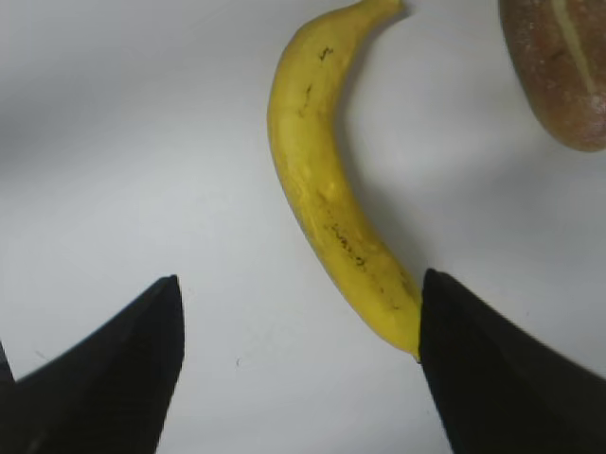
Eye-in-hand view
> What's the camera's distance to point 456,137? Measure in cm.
That's 26.8 centimetres.
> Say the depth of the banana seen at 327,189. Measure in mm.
I'd say 237 millimetres.
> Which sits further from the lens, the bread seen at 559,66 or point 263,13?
Farther: point 263,13
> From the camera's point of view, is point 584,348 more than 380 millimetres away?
nope
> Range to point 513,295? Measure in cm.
26.9 centimetres, roughly.
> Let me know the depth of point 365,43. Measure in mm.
That's 269 millimetres.
